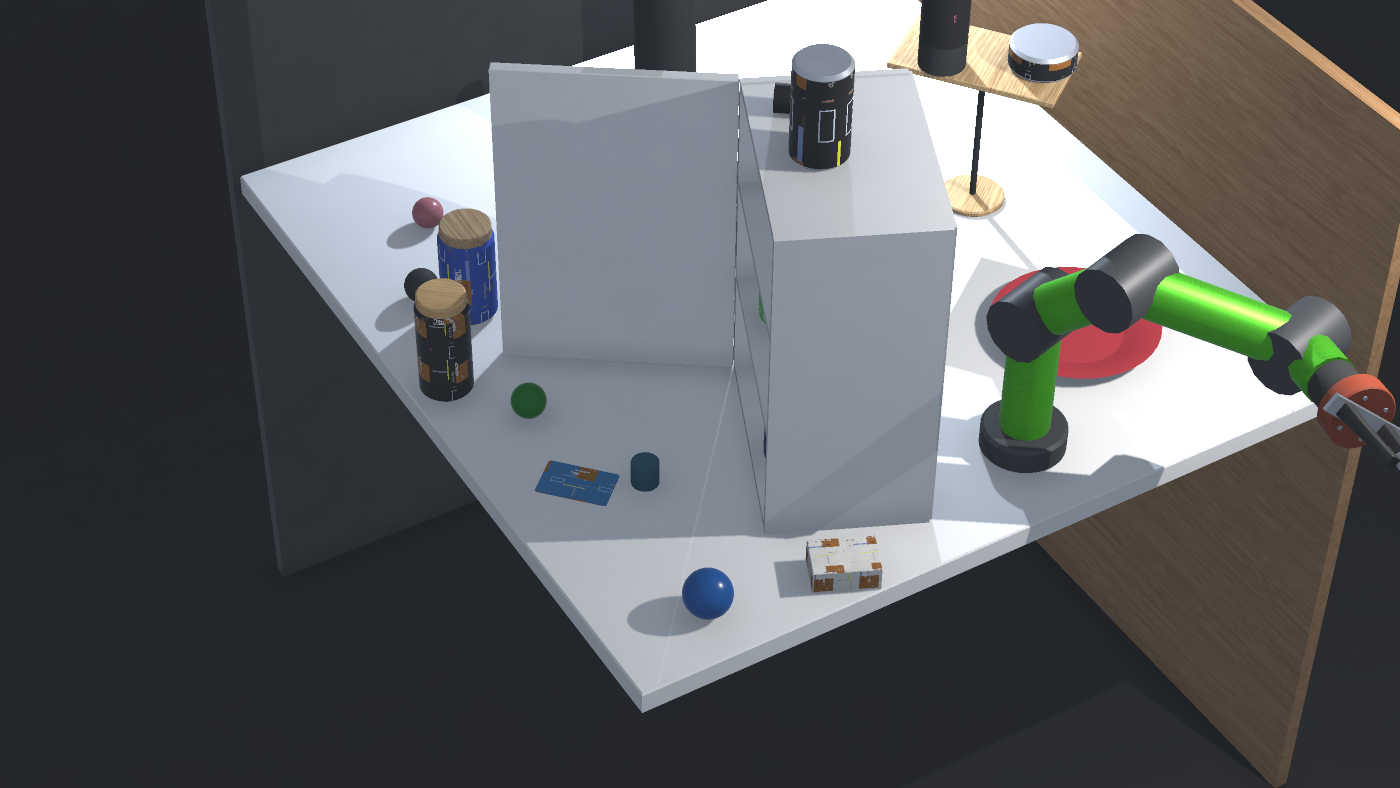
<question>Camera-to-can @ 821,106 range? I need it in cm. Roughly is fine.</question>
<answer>Around 293 cm.</answer>
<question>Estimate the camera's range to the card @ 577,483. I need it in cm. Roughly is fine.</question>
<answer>The camera is 324 cm from the card @ 577,483.</answer>
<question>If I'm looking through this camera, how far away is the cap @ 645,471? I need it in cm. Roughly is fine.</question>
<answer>About 321 cm.</answer>
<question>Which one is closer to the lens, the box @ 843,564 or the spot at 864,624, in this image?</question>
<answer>Pretty sure it's the box @ 843,564.</answer>
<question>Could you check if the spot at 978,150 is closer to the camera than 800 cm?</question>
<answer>Yes</answer>
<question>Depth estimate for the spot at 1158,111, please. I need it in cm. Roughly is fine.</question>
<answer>The camera is 355 cm from the spot at 1158,111.</answer>
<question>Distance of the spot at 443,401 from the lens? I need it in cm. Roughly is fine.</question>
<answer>Somewhere near 334 cm.</answer>
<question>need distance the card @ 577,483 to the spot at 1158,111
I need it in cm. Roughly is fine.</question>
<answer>Straight line: 90 cm.</answer>
